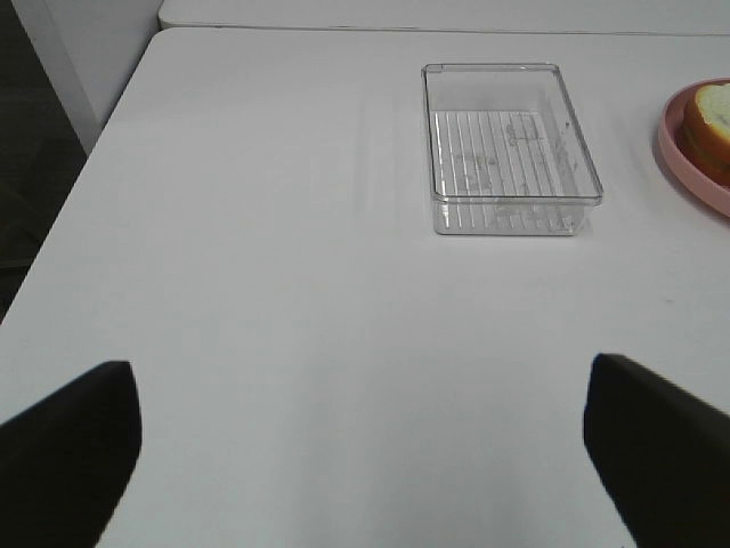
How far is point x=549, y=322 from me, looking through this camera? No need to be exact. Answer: I'd estimate 42 cm.
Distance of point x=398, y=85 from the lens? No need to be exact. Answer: Roughly 62 cm.
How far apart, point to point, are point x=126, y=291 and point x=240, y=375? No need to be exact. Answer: It comes to 12 cm.
